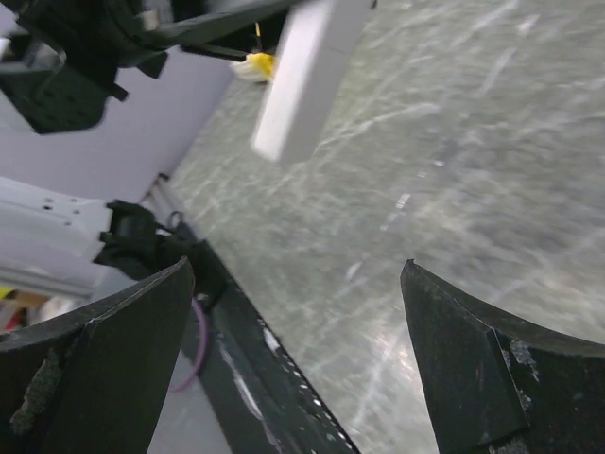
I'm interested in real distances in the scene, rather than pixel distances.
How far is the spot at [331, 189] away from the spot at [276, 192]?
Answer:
~9.8 centimetres
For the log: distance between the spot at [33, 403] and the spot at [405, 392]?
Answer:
Straight line: 29.9 centimetres.
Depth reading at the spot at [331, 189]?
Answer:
45.4 centimetres.
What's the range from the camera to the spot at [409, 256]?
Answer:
The spot at [409, 256] sits about 35.5 centimetres away.
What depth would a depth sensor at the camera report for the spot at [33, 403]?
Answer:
The spot at [33, 403] sits about 6.5 centimetres away.
